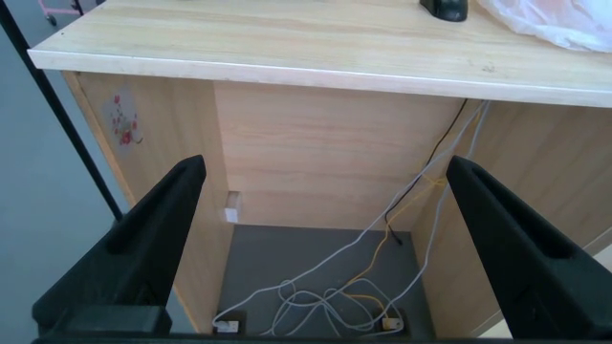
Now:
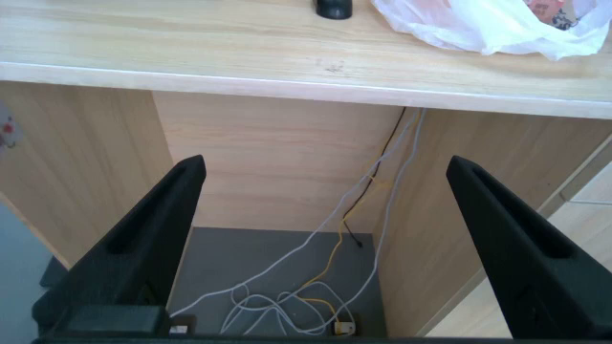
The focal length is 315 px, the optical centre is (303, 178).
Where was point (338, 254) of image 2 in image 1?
[379, 251]
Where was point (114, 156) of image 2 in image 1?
[192, 153]
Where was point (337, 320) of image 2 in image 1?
[386, 316]
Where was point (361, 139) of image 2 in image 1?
[414, 137]
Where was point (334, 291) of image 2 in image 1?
[379, 288]
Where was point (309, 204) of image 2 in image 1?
[353, 202]
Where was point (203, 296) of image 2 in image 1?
[251, 293]
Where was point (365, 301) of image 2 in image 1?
[410, 297]
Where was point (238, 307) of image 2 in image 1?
[287, 303]
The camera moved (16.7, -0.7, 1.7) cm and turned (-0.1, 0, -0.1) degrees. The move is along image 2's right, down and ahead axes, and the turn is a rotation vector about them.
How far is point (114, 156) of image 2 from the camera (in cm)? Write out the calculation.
Same point in image 1: (192, 153)
Lens distortion: small
With the camera's turn undone = (192, 153) rotated by (0.1, 0, 0.1) degrees = (192, 152)
Shift in x = 192 - 114 = 78 px
Pixels from centre = 192 - 303 = -111 px
Depth = (focal length * move right - pixels from centre * move ahead) / shift = (315 * 16.7 - (-111) * 1.7) / 78 = (5260.5 - (-188.7)) / 78 = 5449.2 / 78 = 69.9 cm
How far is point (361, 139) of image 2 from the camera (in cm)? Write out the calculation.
Same point in image 1: (414, 137)
Lens distortion: small
With the camera's turn undone = (414, 137) rotated by (0.1, 0, 0.1) degrees = (414, 137)
Shift in x = 414 - 361 = 53 px
Pixels from centre = 414 - 303 = 111 px
Depth = (focal length * move right - pixels from centre * move ahead) / shift = (315 * 16.7 - 111 * 1.7) / 53 = (5260.5 - 188.7) / 53 = 5071.8 / 53 = 95.7 cm
